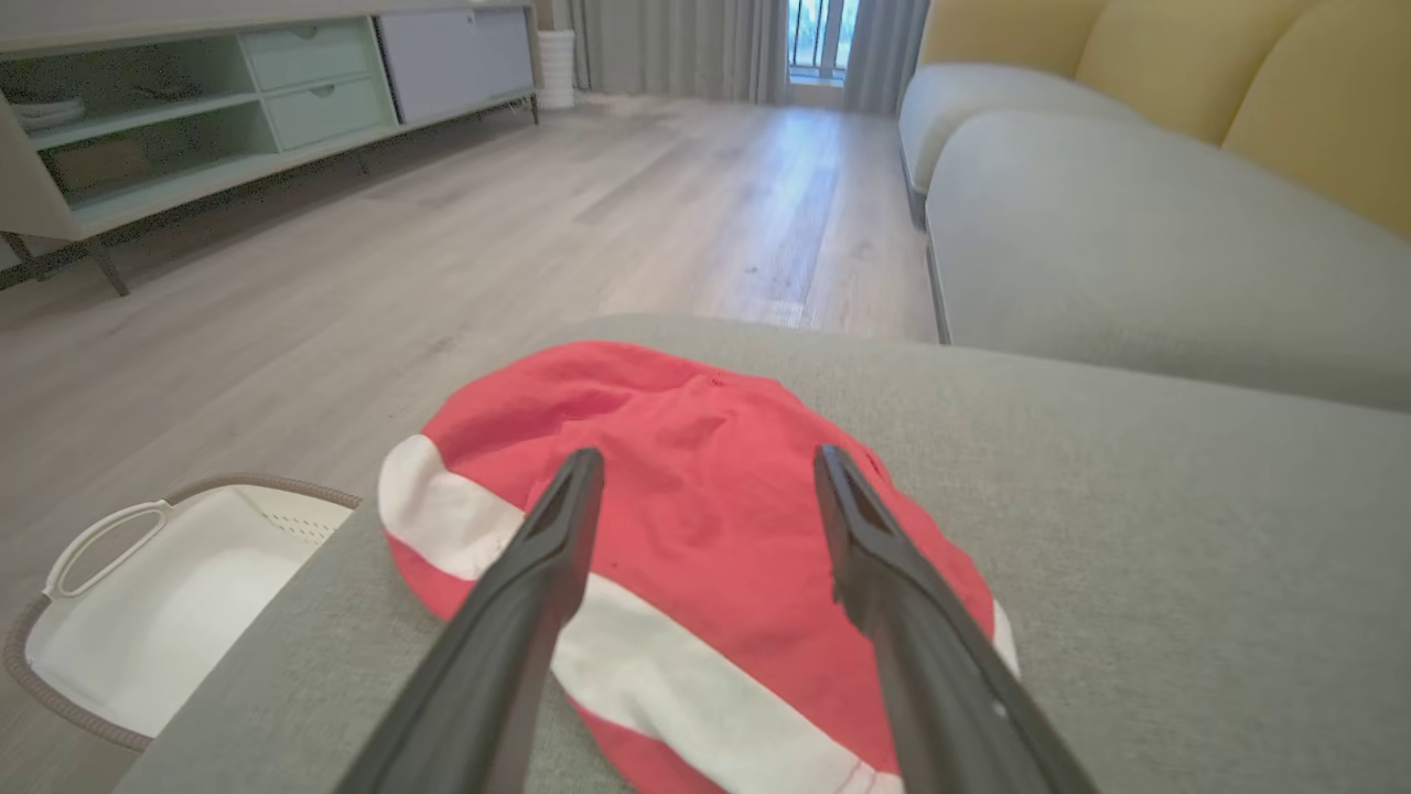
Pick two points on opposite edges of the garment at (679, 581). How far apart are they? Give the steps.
True size ≈ 13.8 cm
Endpoints: (574, 703), (821, 418)
Size in pixels = √((821 − 574)² + (703 − 418)²) = 377 px
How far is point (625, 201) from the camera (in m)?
1.708
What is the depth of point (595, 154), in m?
2.151
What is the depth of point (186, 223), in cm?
150.6
